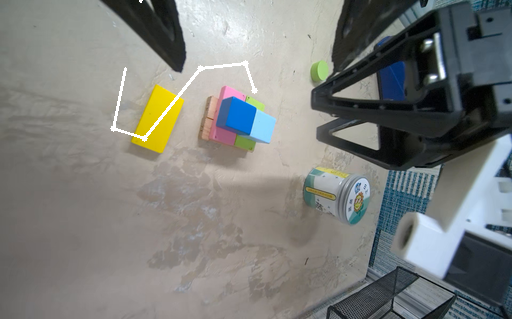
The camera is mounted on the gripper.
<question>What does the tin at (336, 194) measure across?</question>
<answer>roughly 7.1 cm</answer>
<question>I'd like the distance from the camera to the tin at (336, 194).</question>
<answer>roughly 29.4 cm</answer>
